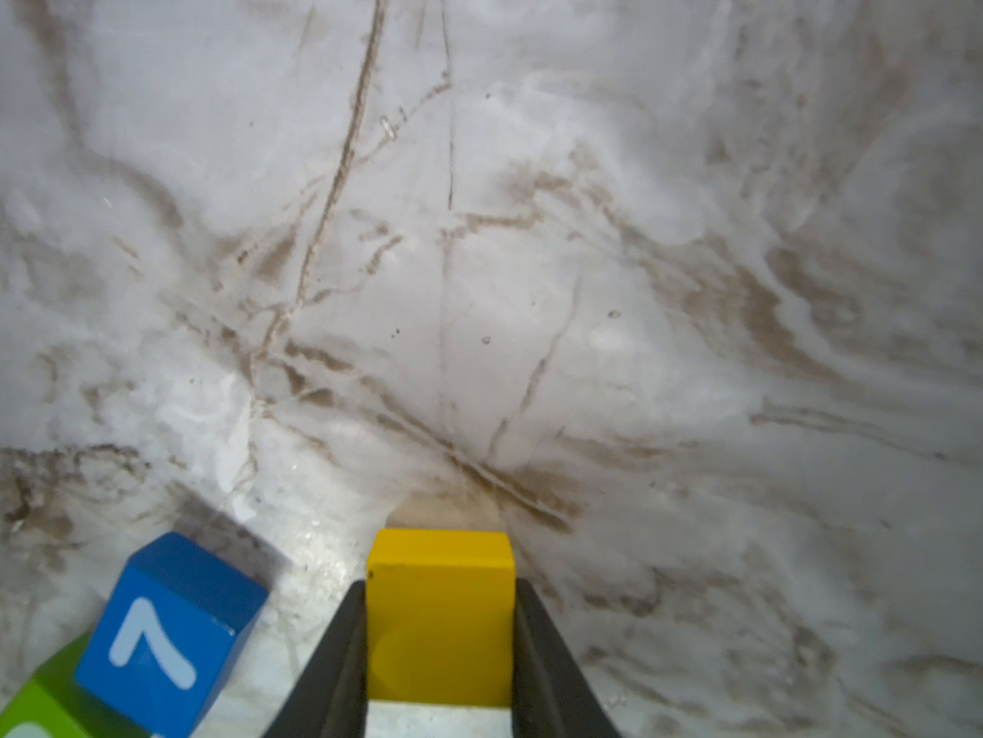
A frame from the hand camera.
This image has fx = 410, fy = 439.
> How wide does the hand have to open to take the yellow cube at column 438, row 575? Roughly is fine. Say it as you would aloud.
twenty-nine millimetres
> Please determine how far apart the green cube at column 53, row 708 and the blue numbered cube at column 185, row 606 are. Roughly is fine. Say it as you would aloud.
forty-one millimetres
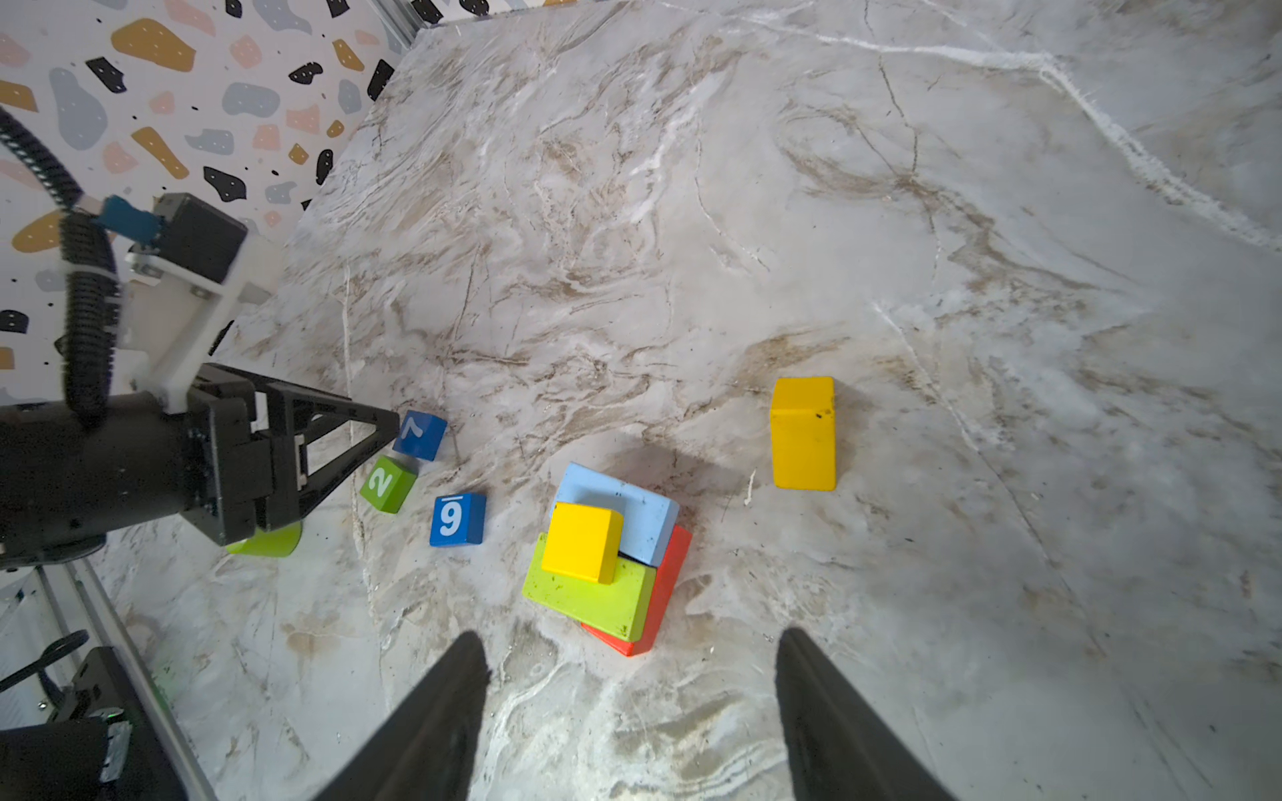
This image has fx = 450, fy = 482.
> How wide does the hand have to open to take the blue cube at column 461, row 510? Roughly is fine. Say it as you would aloud.
thirty-three millimetres
> Please determine how far apart the yellow cube at column 803, row 418 and the blue cube at column 461, row 510 are. Roughly is fine. Say it as you would aloud.
two hundred thirteen millimetres
